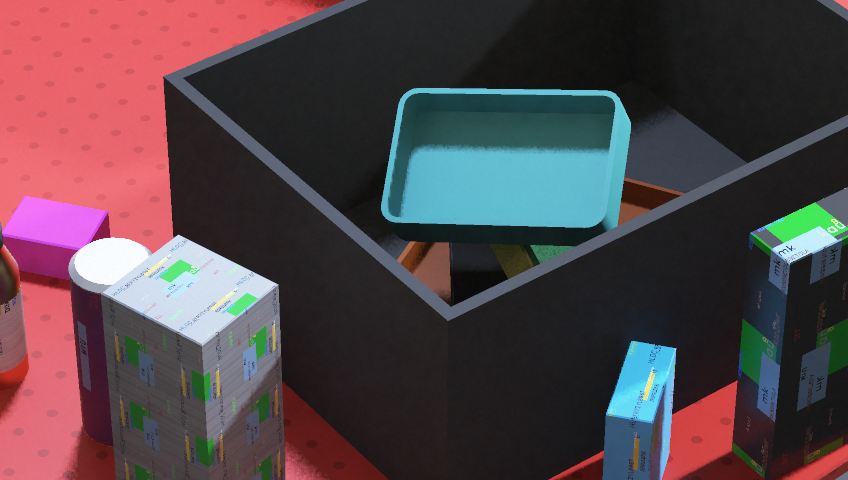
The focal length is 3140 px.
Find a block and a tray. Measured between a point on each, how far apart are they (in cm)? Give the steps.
Block: pixel (51, 234), depth ≈ 209.4 cm
Tray: pixel (506, 166), depth ≈ 199.7 cm
Difference across the image ≈ 30.4 cm
Depth difference = 209.4 − 199.7 = 9.7 cm
Straight-line distance = √(difference across the image² + depth difference²) = √(30.4² + 9.7²) = 31.9 cm
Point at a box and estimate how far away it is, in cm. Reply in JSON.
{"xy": [640, 414], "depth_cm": 186.7}
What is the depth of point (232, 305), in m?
1.788
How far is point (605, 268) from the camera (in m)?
1.876
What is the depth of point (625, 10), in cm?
223.2
